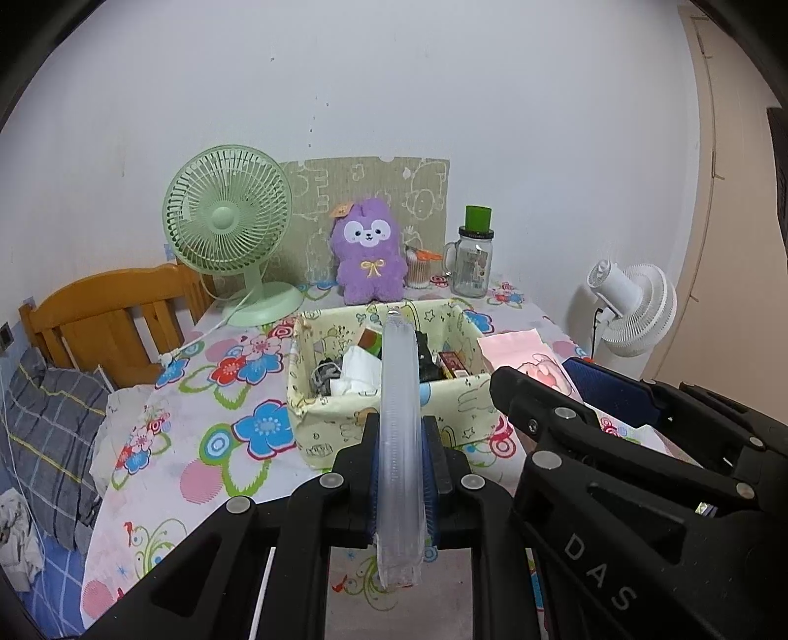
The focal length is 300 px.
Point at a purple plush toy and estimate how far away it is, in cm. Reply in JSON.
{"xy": [365, 239], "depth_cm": 55.3}
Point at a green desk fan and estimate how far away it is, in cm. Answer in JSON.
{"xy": [228, 205], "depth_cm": 35.6}
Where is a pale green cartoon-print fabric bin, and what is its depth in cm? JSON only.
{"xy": [326, 425], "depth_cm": 23.6}
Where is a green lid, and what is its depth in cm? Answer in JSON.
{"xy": [477, 216], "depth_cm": 53.4}
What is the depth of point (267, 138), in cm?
48.4
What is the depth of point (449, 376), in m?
0.32
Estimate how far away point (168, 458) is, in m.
0.26
